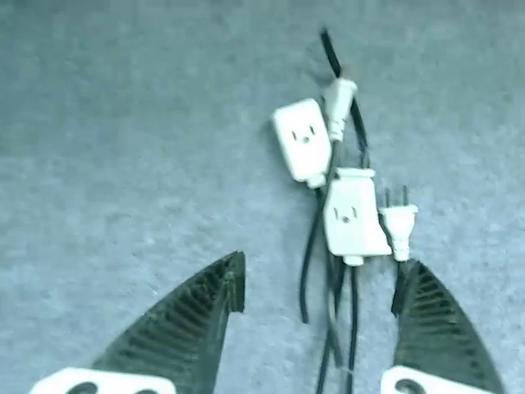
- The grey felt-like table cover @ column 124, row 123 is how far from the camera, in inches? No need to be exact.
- Roughly 10in from the viewpoint.
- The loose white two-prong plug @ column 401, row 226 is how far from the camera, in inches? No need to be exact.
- Roughly 10in from the viewpoint.
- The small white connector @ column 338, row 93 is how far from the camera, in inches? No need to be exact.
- Roughly 9in from the viewpoint.
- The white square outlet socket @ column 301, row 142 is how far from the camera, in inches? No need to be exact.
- Roughly 9in from the viewpoint.
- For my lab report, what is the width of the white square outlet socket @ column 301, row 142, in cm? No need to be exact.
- It measures about 3cm.
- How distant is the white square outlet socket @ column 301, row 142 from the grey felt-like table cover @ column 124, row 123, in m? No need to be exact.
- Looks like 0.12m.
